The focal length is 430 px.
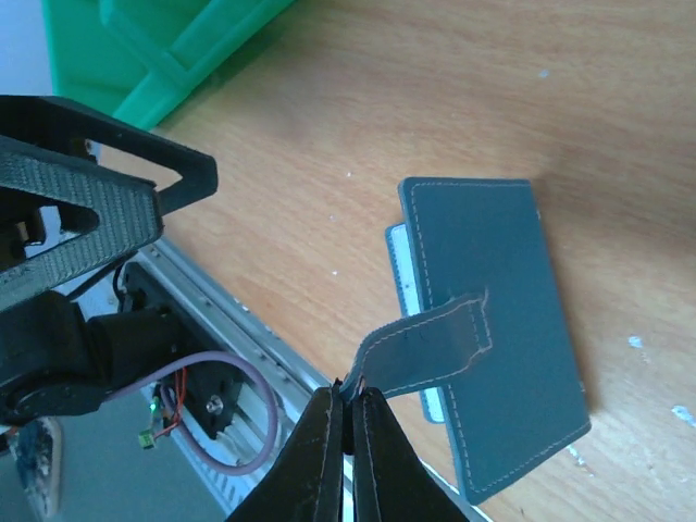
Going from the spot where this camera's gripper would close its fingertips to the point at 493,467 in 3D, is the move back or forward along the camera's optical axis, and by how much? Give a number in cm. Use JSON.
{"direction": "forward", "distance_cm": 3.8}

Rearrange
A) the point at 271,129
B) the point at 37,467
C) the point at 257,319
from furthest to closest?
the point at 37,467, the point at 257,319, the point at 271,129

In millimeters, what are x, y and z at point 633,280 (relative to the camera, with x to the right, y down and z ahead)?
(113, 9, 166)

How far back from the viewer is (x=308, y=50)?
10.78 inches

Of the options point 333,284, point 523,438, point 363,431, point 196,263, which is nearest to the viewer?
point 363,431

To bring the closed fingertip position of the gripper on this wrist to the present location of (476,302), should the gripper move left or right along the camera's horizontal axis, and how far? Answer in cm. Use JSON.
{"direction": "right", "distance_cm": 4.4}

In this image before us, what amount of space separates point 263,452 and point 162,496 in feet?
0.664

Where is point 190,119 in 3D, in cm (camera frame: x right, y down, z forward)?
(-13.3, -11.9, 36.6)

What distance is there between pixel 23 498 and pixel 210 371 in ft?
2.229

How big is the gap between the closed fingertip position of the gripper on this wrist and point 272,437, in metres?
0.226

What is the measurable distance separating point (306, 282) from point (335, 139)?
0.093 m

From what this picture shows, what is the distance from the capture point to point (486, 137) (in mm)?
201

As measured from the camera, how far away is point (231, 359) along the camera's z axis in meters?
0.322

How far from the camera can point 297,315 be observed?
0.956 ft

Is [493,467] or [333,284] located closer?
[493,467]

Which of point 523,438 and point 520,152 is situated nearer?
point 523,438

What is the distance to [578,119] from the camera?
0.579ft

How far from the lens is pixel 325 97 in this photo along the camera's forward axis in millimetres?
266

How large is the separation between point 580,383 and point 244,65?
0.970 ft

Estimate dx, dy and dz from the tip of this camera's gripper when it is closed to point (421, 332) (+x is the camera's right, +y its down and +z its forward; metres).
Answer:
(0.020, -0.014, 0.021)

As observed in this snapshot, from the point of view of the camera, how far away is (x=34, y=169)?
0.105 meters

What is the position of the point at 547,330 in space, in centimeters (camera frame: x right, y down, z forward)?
(8.0, 2.8, 16.7)

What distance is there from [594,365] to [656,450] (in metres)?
0.037

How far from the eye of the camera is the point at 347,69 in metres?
0.253

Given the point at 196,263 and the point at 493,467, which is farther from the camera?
the point at 196,263

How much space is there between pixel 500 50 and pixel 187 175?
152 mm

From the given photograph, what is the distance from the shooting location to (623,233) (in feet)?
0.551
